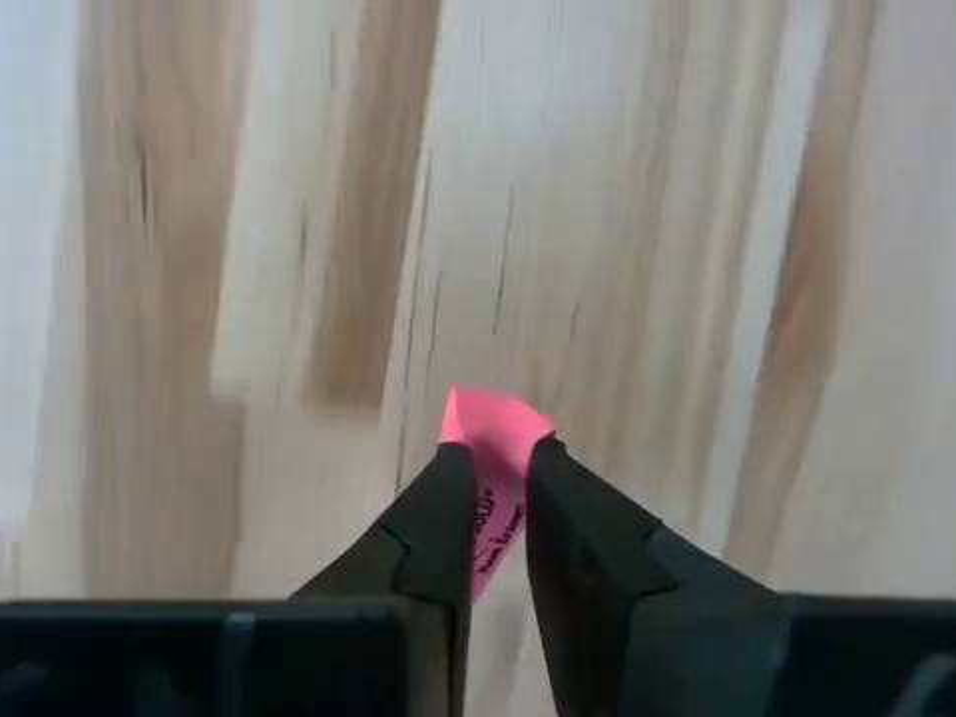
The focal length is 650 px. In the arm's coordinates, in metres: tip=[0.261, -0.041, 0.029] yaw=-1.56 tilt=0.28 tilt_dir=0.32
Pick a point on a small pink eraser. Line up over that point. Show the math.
Small pink eraser: at (498, 417)
Going straight down, the gripper lands at: (506, 427)
Offset right in the image ≈ -0.002 m
Offset up in the image ≈ 0.010 m
Image right, in the arm's axes = (cos(yaw), sin(yaw)) = (cos(-1.56), sin(-1.56)) = (0.011, -1.000)
Image up, in the arm's axes = (-sin(yaw), cos(yaw)) = (1.000, 0.011)
Move = offset right × image right + offset up × image up = -0.002 × (0.011, -1.000) + 0.010 × (1.000, 0.011) = (0.010, 0.002) m
Goal = tip + move = (0.261, -0.041) + (0.010, 0.002) = (0.271, -0.039) m
Length of the move = √(0.010² + 0.002²) = 0.010 m
Lined up already (within 0.02 m)? 0.010 < 0.02, so yes
